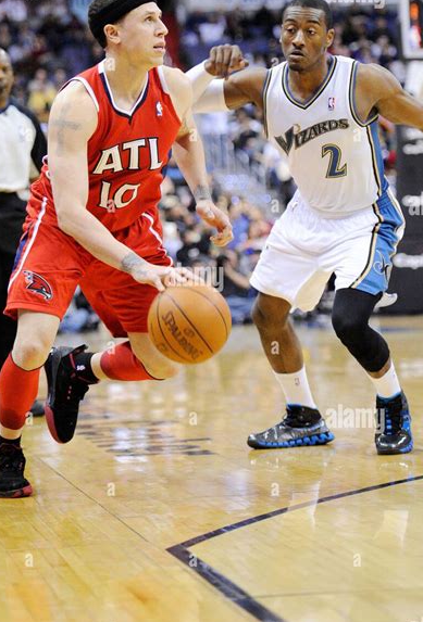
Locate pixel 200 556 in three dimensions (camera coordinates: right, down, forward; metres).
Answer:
(-0.04, 0.82, 3.55)

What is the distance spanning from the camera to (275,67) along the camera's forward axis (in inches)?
215

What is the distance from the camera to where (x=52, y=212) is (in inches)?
183

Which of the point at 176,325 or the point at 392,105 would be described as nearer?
the point at 176,325

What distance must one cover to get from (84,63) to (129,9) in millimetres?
17363

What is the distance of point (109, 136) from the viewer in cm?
450

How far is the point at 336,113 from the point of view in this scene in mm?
5242

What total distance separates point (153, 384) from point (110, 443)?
2639mm

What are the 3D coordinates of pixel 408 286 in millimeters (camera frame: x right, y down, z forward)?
(2645, -336, 14310)

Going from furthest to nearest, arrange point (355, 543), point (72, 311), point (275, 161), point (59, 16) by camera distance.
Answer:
point (59, 16) > point (275, 161) > point (72, 311) > point (355, 543)

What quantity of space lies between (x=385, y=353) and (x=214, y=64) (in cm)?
167

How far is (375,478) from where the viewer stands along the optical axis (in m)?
4.73

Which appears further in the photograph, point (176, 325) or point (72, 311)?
point (72, 311)

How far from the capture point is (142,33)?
445 cm

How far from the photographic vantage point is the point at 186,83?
4.79 m

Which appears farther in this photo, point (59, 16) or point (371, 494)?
point (59, 16)

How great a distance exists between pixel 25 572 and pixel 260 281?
251 centimetres

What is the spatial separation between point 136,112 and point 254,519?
1.79 meters

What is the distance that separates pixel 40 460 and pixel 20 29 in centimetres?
1789

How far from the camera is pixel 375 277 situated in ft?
17.1

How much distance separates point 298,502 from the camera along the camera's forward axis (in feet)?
14.1

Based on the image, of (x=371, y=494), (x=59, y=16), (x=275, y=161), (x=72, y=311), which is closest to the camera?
(x=371, y=494)

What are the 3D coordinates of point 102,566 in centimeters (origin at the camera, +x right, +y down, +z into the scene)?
(-36, 84, 347)
